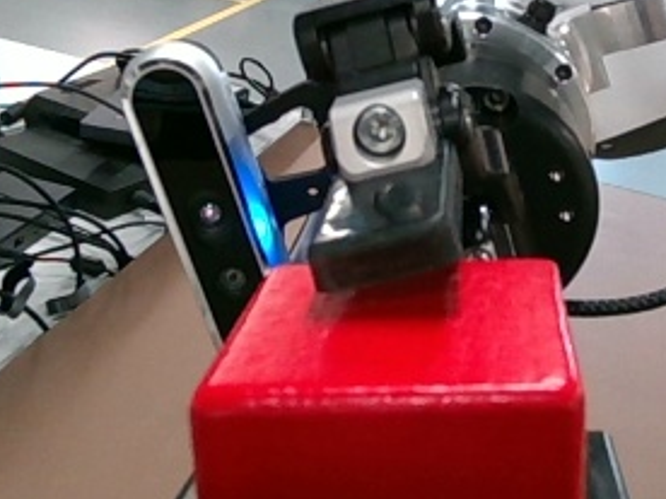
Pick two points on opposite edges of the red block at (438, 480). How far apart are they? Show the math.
Physical size ≈ 5.0 cm
Edges: (198, 487), (584, 476)
Size in the image = √((584 - 198)² + (487 - 476)²) = 386 px
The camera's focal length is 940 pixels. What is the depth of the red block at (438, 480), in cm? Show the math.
Depth = focal length · physical size / size in the image = 940 · 5.0 / 386 = 12.2 cm
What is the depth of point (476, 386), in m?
0.121
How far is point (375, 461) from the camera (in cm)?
12.0
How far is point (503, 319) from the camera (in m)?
0.140
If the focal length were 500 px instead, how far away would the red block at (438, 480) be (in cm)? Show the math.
Depth = focal length · physical size / size in the image = 500 · 5.0 / 386 = 6.5 cm
